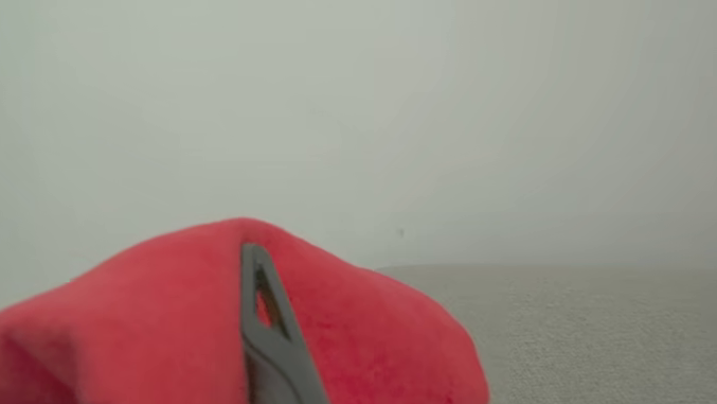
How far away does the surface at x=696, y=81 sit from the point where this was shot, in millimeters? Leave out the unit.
747
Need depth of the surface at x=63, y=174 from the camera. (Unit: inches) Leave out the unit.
26.4
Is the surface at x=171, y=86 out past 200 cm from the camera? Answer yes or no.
no
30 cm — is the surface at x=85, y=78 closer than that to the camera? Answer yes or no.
no
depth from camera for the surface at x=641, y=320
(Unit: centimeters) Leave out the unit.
44.8
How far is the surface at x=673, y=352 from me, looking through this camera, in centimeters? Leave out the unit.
41.2
